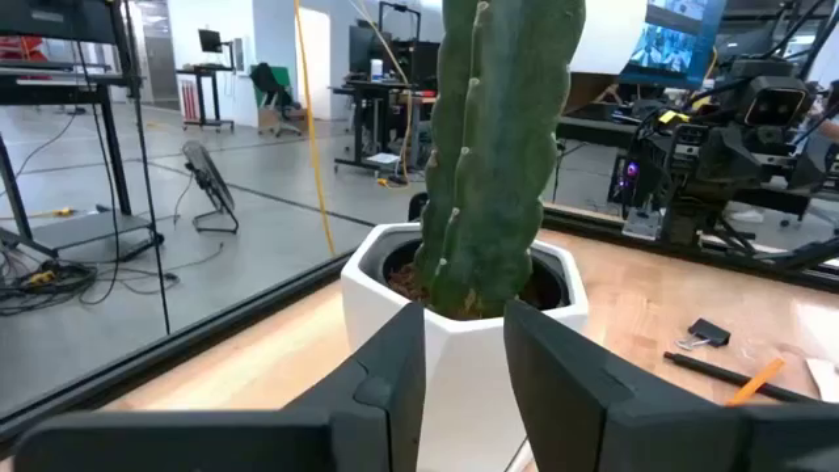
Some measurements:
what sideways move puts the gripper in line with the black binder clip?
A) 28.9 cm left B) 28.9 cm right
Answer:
B) 28.9 cm right
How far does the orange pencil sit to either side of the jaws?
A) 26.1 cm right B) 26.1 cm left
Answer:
A) 26.1 cm right
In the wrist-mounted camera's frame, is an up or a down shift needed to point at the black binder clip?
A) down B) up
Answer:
A) down
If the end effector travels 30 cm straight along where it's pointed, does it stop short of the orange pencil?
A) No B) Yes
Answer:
A) No
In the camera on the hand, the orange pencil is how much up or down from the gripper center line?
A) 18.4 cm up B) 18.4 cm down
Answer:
B) 18.4 cm down
